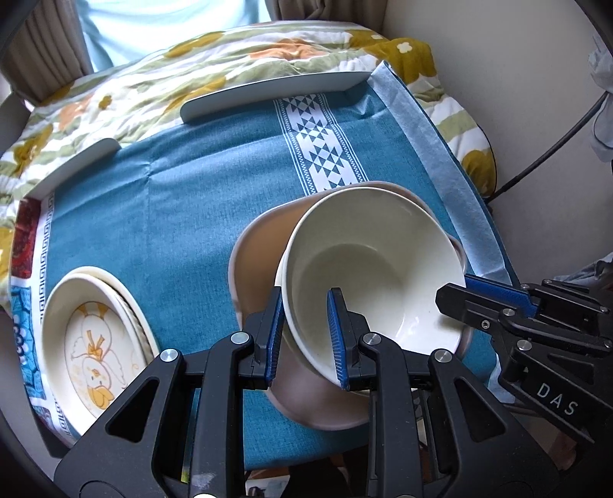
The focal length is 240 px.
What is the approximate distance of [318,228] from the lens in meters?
0.141

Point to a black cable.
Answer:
(555, 142)

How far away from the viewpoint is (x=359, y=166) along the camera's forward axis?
27.4cm

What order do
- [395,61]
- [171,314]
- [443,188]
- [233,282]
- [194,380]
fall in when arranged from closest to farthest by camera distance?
[194,380]
[233,282]
[171,314]
[443,188]
[395,61]

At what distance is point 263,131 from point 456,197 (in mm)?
254

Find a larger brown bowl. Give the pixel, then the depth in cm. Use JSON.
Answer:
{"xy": [261, 244], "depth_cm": 16.2}

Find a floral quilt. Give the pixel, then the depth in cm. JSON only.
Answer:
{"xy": [153, 80], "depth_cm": 64.4}

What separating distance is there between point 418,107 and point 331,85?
0.462 ft

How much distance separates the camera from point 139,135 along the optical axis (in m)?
0.556

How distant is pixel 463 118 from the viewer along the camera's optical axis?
603 mm

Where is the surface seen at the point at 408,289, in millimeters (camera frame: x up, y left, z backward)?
(-39, -74, -156)

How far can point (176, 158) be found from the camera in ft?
0.875

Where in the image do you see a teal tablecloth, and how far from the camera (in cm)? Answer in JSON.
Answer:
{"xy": [172, 215], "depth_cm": 24.2}

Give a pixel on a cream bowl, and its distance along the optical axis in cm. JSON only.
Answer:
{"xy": [375, 260], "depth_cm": 16.2}

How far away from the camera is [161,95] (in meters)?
0.621

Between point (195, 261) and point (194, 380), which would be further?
point (195, 261)

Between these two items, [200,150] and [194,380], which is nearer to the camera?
[194,380]

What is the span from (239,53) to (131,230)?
845mm

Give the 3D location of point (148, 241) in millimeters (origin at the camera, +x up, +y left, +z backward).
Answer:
(-7, 181, -227)

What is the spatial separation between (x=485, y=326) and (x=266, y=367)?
0.371ft

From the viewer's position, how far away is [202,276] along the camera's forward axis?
0.216 meters

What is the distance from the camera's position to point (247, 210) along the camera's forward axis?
0.249m
